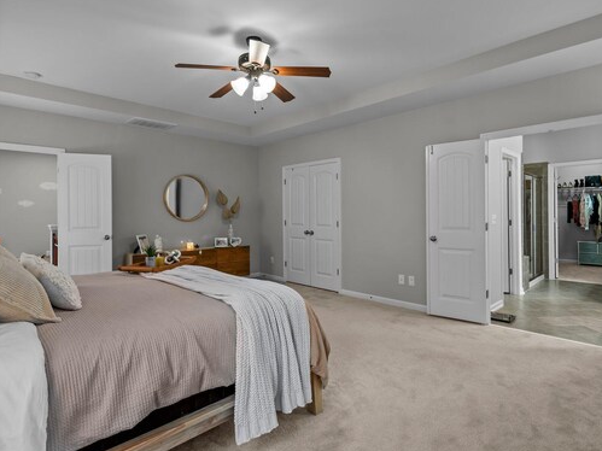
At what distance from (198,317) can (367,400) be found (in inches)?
50.3

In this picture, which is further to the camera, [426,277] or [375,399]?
[426,277]

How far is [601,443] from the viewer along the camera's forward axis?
6.34ft

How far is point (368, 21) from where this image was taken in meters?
2.79

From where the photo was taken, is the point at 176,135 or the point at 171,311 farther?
the point at 176,135

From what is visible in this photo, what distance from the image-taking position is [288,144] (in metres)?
6.16

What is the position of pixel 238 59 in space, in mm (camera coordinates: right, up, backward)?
(-555, 1469, -3266)

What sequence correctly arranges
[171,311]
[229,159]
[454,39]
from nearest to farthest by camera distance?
[171,311] → [454,39] → [229,159]

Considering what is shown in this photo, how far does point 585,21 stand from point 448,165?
67.6 inches

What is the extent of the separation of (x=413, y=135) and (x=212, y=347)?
3.70 meters

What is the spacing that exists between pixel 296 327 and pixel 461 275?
105 inches

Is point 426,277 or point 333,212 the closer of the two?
point 426,277

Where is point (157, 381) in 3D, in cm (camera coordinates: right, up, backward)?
(-61, -66, -160)

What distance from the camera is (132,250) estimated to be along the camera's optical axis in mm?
5241

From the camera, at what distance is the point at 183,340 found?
171 centimetres

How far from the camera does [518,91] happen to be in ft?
12.0

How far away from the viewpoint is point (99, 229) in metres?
4.67

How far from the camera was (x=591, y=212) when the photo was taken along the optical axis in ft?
24.1

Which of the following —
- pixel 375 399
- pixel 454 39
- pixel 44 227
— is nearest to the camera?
pixel 375 399

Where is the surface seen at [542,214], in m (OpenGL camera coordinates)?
(4.15, 0.20, -6.33)

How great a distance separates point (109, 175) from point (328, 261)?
3.22 m

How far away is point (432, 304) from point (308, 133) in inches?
121

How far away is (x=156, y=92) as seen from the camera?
4.30 m
